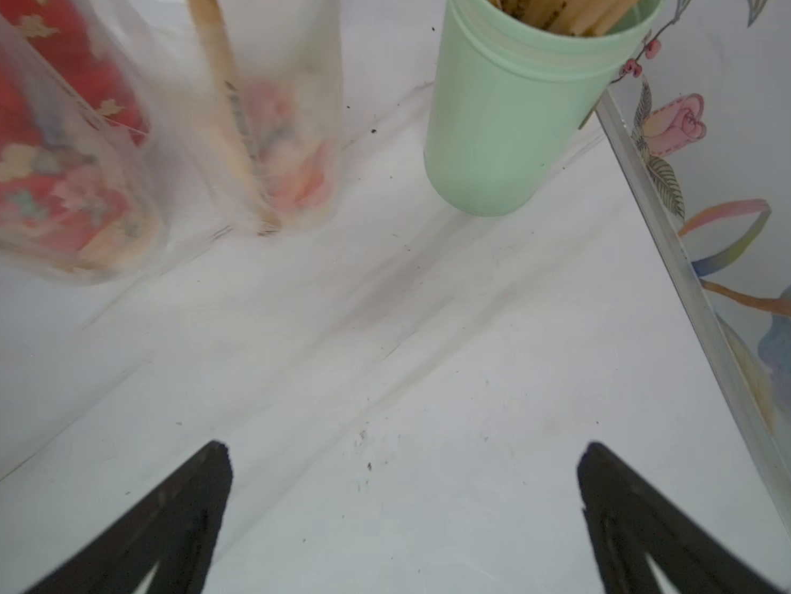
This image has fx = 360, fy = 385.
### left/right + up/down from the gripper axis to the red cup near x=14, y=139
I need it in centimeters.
left by 17.9 centimeters, up by 6.2 centimeters

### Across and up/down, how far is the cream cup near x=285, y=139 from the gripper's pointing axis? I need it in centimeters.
left by 6.1 centimeters, up by 5.9 centimeters

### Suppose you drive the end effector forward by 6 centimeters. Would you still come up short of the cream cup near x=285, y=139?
yes

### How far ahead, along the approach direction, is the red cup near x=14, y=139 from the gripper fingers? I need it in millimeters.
105 millimeters

